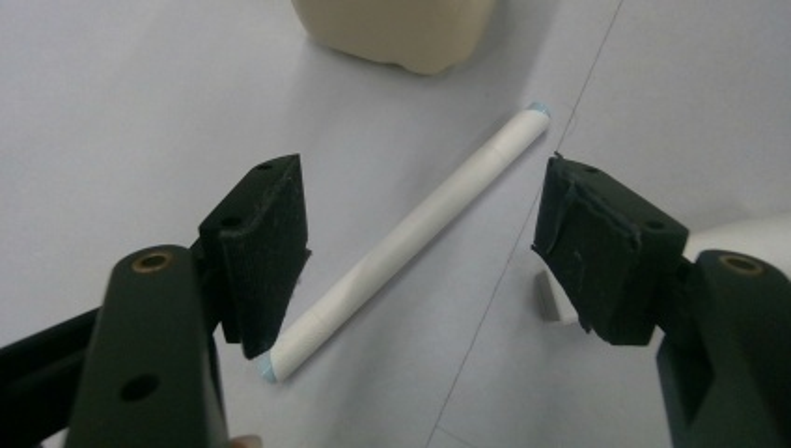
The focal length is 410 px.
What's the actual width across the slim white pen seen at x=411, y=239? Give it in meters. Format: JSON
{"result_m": 0.013}
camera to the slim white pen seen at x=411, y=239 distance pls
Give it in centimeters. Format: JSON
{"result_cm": 15.1}
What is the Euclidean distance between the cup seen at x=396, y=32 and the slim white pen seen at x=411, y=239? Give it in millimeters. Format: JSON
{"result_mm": 79}
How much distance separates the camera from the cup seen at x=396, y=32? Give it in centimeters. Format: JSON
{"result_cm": 15.3}
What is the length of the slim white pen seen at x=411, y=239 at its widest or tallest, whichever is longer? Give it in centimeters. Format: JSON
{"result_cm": 14.6}
